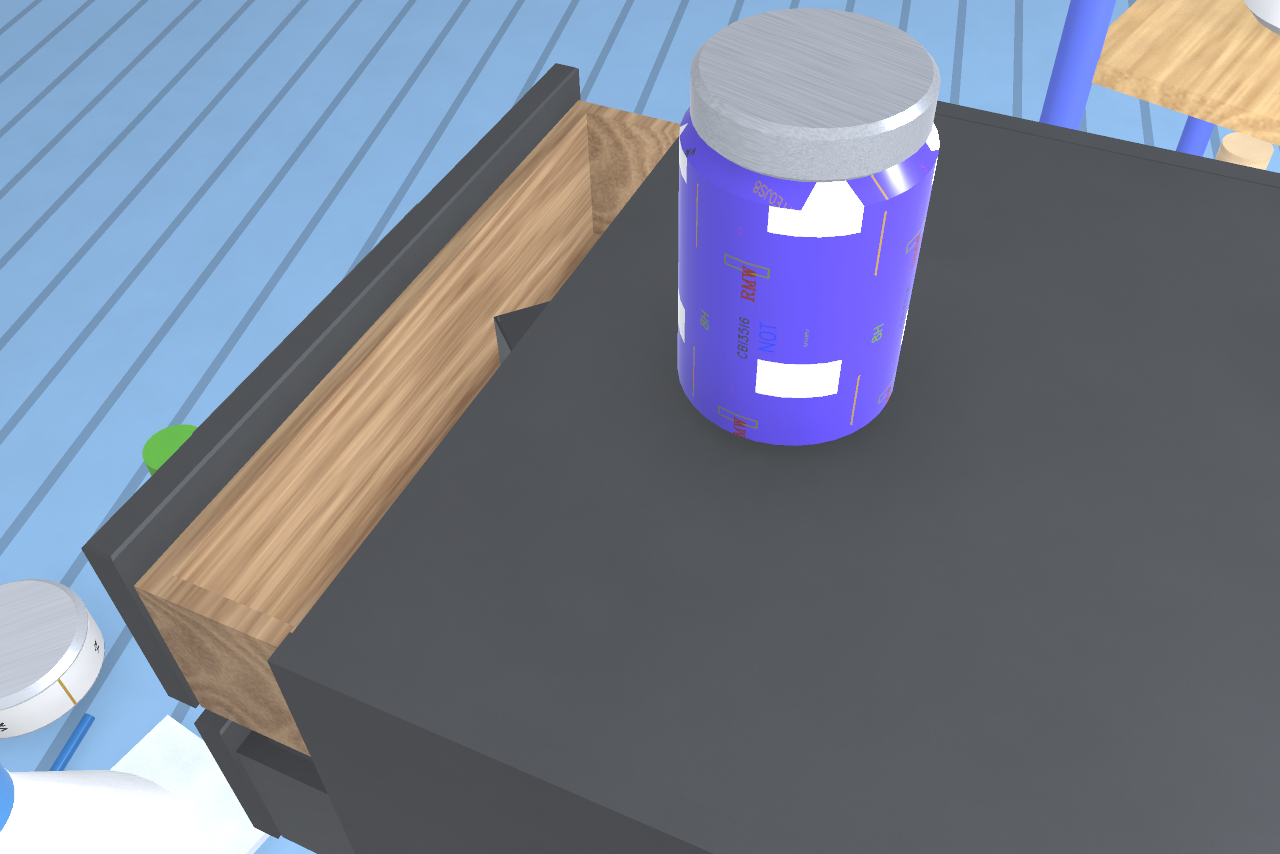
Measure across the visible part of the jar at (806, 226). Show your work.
Real span: about 6.4 cm
Endpoints: (679, 204), (919, 247)
Span in pixels = sqrt((919 - 679)^2 + (247 - 204)^2) = 244 px
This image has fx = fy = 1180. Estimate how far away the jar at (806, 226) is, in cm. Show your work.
Depth = focal length * real span / span in pixels = 1180 * 6.4 / 244 = 31.0 cm
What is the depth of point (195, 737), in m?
0.62
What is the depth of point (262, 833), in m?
0.58
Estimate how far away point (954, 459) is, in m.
0.35
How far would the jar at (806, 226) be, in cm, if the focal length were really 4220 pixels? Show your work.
Depth = focal length * real span / span in pixels = 4220 * 6.4 / 244 = 110.7 cm
